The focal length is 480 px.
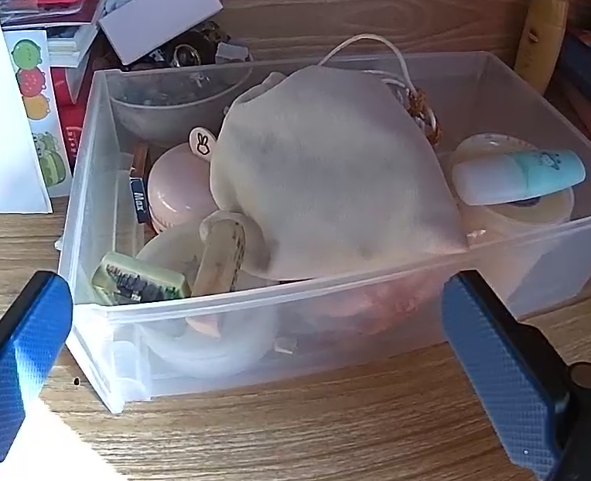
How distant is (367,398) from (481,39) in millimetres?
338

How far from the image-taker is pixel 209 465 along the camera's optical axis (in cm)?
17.6

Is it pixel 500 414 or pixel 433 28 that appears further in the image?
pixel 433 28

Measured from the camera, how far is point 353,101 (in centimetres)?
17.5

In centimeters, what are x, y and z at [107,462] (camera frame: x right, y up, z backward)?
(-7.3, -9.5, -17.1)

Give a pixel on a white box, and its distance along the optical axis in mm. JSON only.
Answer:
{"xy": [165, 15], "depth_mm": 248}

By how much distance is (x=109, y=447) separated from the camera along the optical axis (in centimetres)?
17.6

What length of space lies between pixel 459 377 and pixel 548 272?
6.3 centimetres

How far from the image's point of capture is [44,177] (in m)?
0.26

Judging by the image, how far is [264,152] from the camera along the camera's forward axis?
0.18 meters

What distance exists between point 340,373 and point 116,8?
24.0 cm

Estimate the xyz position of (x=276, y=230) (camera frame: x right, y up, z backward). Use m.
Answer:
(-0.007, 0.004, -0.175)

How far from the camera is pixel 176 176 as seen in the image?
0.748 feet

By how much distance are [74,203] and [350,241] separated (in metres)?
0.10

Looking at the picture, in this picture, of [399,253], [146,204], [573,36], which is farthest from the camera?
[573,36]

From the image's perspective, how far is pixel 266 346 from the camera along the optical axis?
0.569ft

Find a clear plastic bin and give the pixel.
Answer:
(551,263)

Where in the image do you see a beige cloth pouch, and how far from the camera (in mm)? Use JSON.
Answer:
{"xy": [327, 178], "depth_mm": 171}

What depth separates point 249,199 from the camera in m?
0.18
